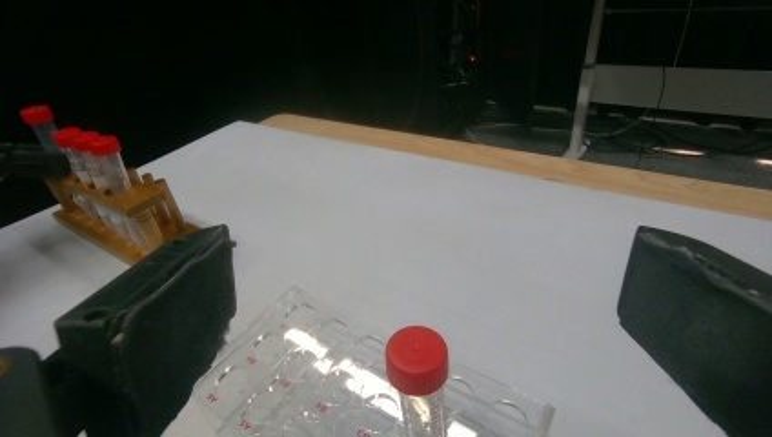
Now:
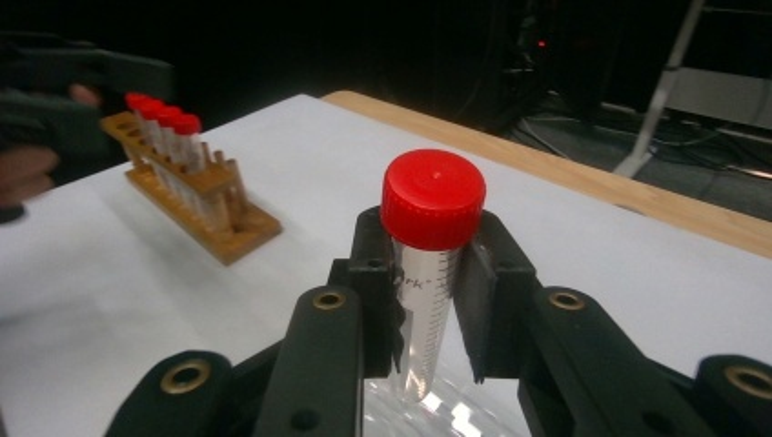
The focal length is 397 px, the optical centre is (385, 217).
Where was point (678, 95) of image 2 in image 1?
[598, 89]
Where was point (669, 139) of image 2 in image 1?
[599, 131]
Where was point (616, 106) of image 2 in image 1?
[548, 107]
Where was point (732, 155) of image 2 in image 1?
[657, 139]
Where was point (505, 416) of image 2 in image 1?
hidden
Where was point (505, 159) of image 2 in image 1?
[437, 154]
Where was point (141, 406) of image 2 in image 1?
on the gripper
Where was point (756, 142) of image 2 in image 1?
[674, 125]
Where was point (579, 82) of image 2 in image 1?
[512, 89]
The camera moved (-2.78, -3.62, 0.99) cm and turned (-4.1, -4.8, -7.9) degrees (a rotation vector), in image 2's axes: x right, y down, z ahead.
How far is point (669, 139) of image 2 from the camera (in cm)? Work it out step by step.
Same point in image 1: (599, 131)
Lens distortion: small
Without the rotation = (599, 131) rotated by (4.1, 4.8, 7.9) degrees = (661, 130)
Disparity in y = 130 - 139 = -9 px, too small to triangulate
Depth ≈ 173.6 cm
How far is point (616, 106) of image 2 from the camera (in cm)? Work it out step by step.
Same point in image 1: (548, 107)
Lens distortion: small
Without the rotation = (548, 107) rotated by (4.1, 4.8, 7.9) degrees = (609, 98)
Disparity in y = 98 - 106 = -8 px, too small to triangulate
Depth ≈ 195.6 cm
